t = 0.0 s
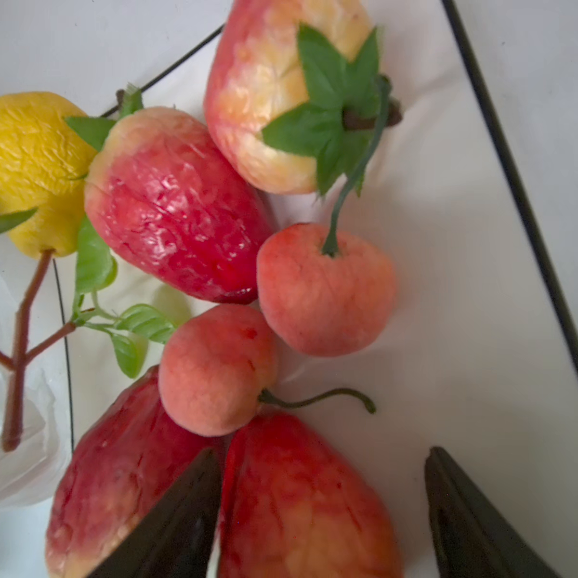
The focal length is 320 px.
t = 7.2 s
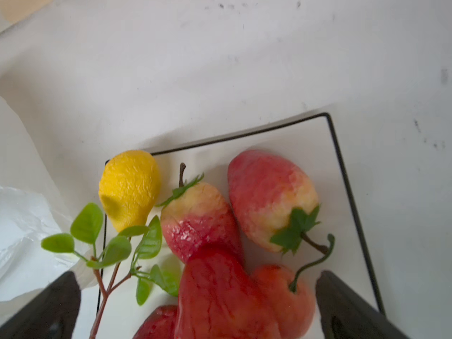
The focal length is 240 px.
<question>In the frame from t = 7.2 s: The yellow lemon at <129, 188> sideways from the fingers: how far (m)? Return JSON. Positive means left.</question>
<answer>{"left_m": 0.050}</answer>
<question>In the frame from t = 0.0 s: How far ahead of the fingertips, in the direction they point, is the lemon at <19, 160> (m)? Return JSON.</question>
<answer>{"result_m": 0.070}</answer>
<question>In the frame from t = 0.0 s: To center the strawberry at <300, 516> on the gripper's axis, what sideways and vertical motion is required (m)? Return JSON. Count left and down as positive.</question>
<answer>{"left_m": 0.004, "down_m": 0.004}</answer>
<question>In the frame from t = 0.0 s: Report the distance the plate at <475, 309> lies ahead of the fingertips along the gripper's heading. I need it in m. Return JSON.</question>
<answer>{"result_m": 0.028}</answer>
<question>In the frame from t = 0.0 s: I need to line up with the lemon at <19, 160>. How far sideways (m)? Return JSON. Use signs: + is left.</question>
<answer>{"left_m": 0.114}</answer>
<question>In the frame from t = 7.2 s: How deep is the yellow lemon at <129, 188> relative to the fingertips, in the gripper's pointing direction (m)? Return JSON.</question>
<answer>{"result_m": 0.095}</answer>
